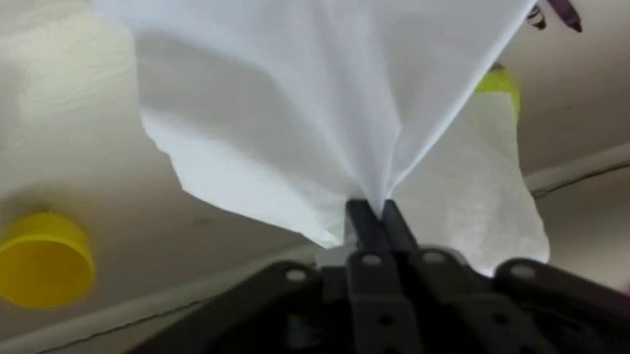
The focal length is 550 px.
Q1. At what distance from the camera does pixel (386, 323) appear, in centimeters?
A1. 9.9

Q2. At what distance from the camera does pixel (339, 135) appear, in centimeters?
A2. 16.4

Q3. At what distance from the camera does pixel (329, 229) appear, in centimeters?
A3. 17.0

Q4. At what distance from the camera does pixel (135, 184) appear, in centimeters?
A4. 33.8

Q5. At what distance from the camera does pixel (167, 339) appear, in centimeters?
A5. 9.9

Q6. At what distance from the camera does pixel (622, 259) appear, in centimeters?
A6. 54.0

